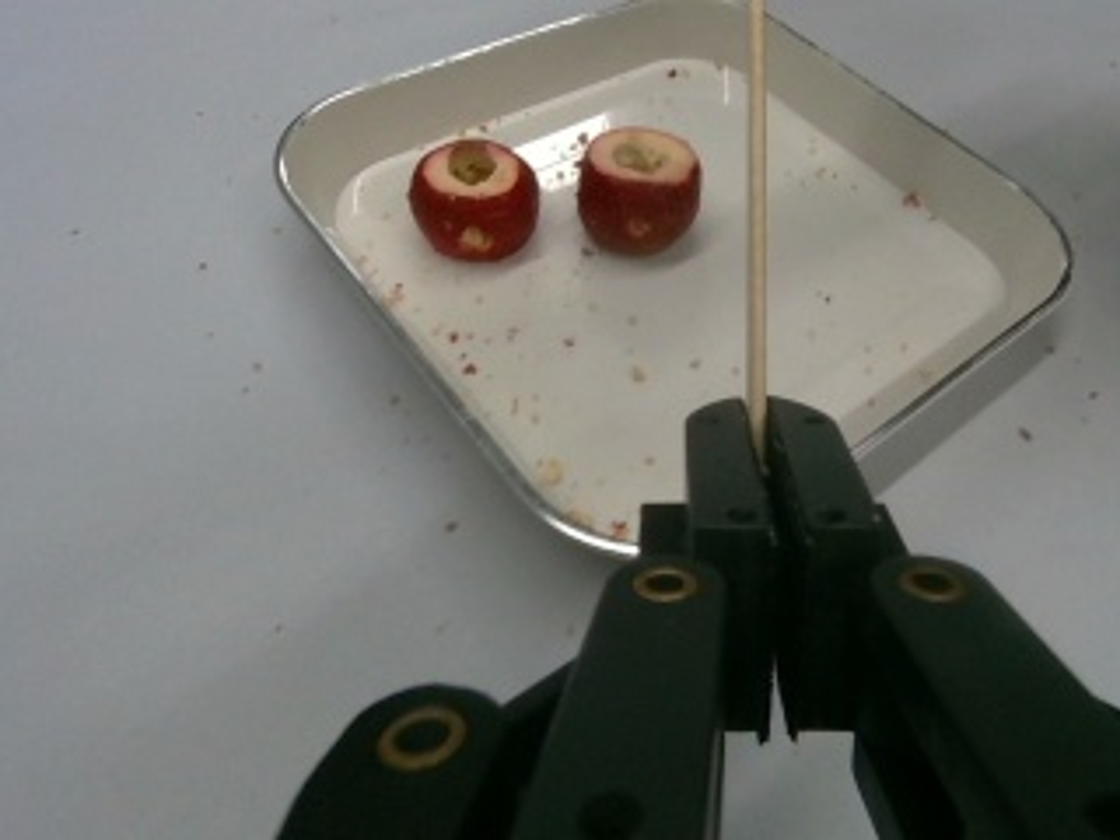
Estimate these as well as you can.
- Planning a pinch grasp: is the cored red fruit at (477,190) narrower than the 5.8 cm finger gap? Write 1 for yes and 0 for no.
- 1
